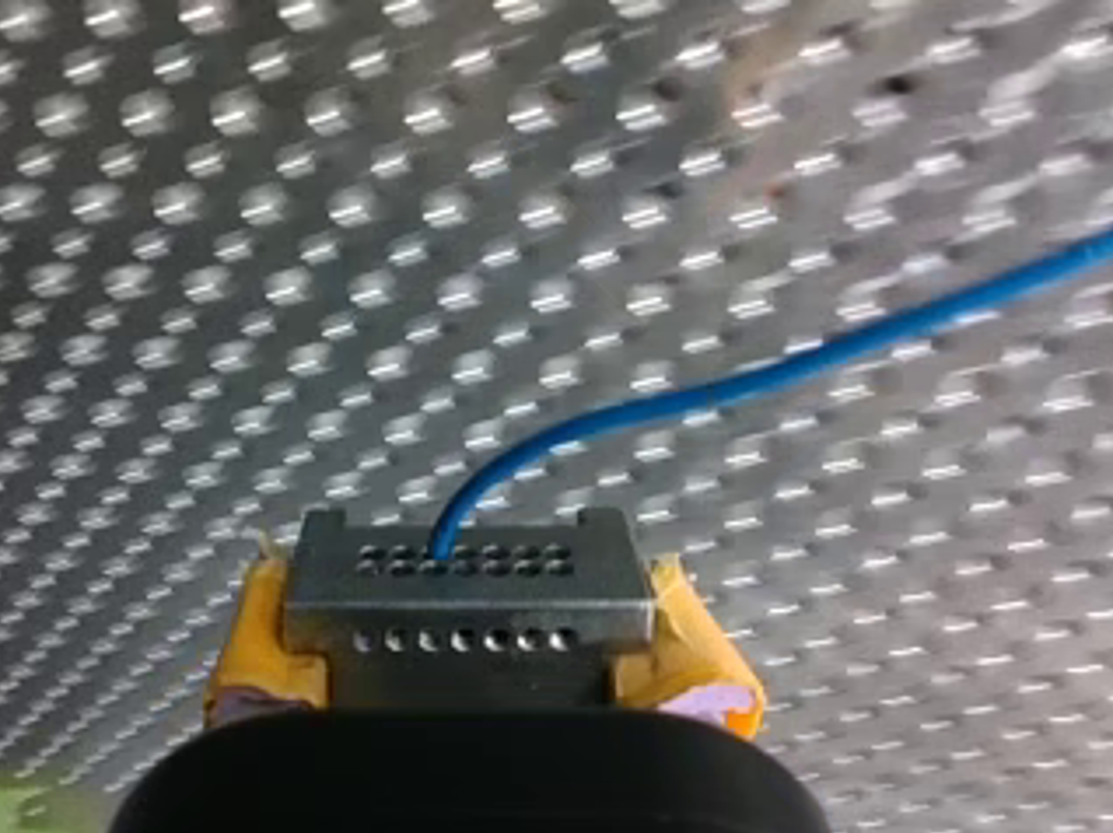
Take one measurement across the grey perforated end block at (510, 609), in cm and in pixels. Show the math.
True size ≈ 4.5 cm
Endpoints: (285, 609), (652, 609)
Size in the image = 652 − 285 = 367 px
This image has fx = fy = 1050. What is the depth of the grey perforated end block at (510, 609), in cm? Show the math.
Distance = focal length × true size / size in the image = 1050 × 4.5 / 367 = 12.9 cm
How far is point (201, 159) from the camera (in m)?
0.219
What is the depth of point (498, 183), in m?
0.207
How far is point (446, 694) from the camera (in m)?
0.133
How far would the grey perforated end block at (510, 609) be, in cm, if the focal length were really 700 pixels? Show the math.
Distance = focal length × true size / size in the image = 700 × 4.5 / 367 = 8.6 cm
